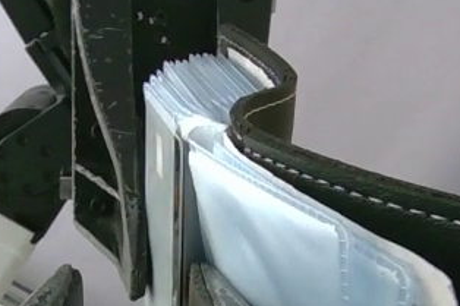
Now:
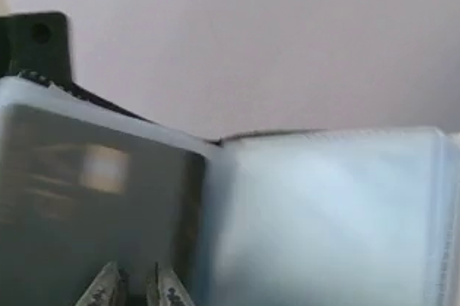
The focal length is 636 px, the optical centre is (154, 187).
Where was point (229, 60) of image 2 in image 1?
[350, 9]
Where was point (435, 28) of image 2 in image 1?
out of view
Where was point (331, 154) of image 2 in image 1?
moved
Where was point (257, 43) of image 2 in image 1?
out of view
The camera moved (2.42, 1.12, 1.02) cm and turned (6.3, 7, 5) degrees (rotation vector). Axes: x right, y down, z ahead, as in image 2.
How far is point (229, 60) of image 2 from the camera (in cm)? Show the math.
In image 1: (350, 9)
Lens distortion: small
With the camera's turn undone = (350, 9) rotated by (-6.3, -7, -5) degrees = (252, 74)
Shift in x = 252 - 229 = 23 px
Pixels from centre = 252 - 154 = 98 px
Depth = (focal length * move right - pixels from centre * move ahead) / shift = (636 * 2.42 - 98 * 1.02) / 23 = (1539.12 - 99.96) / 23 = 1439.16 / 23 = 62.6 cm
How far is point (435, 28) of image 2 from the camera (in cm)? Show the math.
In image 1: out of view, so can't triangulate
Depth ≈ 60.2 cm
